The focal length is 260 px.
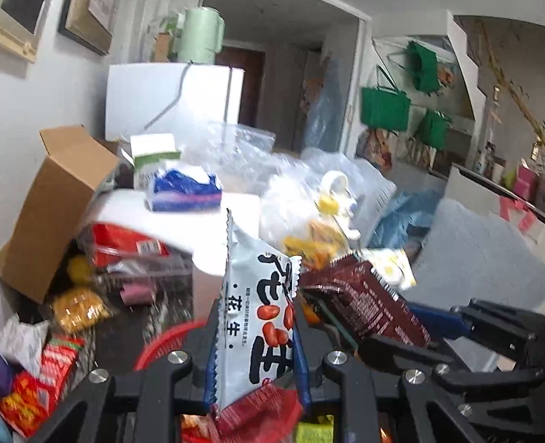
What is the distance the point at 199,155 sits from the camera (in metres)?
0.609

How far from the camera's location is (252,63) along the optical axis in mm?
3307

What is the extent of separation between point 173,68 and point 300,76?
8.257ft

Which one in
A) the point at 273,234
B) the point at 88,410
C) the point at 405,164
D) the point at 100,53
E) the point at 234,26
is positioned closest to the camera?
the point at 88,410

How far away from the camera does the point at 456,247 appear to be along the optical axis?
0.601 meters

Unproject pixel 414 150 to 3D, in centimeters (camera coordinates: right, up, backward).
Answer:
(137.5, 70.2, -220.5)

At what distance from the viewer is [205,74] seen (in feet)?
2.690

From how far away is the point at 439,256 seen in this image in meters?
0.638

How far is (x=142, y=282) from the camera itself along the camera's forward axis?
37.3 centimetres

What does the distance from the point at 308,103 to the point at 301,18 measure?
3.255 ft

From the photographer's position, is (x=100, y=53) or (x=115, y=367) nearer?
(x=115, y=367)

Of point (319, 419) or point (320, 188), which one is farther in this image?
point (320, 188)

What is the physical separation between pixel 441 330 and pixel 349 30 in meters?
2.313

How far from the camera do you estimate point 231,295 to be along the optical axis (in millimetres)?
83

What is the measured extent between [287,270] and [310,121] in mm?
2231

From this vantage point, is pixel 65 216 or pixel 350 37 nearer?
pixel 65 216

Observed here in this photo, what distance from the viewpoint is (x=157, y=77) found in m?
0.750

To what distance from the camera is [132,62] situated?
3.725ft

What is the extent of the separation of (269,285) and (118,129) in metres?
0.940

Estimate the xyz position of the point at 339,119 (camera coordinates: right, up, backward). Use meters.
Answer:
(0.547, 0.825, -1.963)

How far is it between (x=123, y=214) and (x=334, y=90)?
6.924ft

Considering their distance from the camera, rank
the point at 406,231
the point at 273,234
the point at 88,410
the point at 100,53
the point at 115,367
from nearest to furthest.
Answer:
the point at 88,410
the point at 115,367
the point at 273,234
the point at 100,53
the point at 406,231

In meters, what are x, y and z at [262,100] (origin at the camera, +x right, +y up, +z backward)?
(-0.117, 1.740, -3.483)
